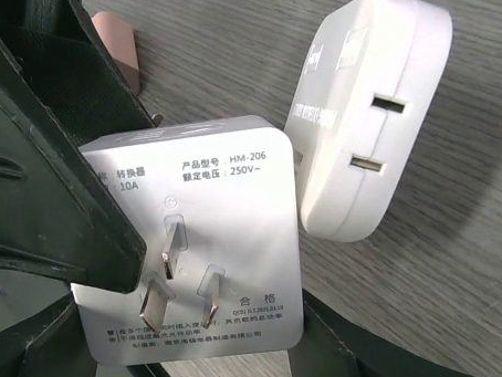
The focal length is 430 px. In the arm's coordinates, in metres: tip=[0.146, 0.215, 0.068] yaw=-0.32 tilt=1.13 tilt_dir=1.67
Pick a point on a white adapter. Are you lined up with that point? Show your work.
White adapter: pixel (376, 58)
Spot straight below the gripper: (277, 294)
Offset right in the picture ≈ 0.071 m
Offset up in the picture ≈ 0.052 m
Picture right, in the arm's axes = (cos(yaw), sin(yaw)) = (cos(-0.32), sin(-0.32)) = (0.949, -0.315)
Picture up, in the arm's axes = (-sin(yaw), cos(yaw)) = (0.315, 0.949)
Move = offset right × picture right + offset up × picture up = 0.071 × (0.949, -0.315) + 0.052 × (0.315, 0.949) = (0.084, 0.027) m
Goal = tip + move = (0.146, 0.215) + (0.084, 0.027) = (0.230, 0.242) m
Distance to move = √(0.084² + 0.027²) = 0.088 m
Lined up (within 0.02 m)? 0.088 ≥ 0.02, so no
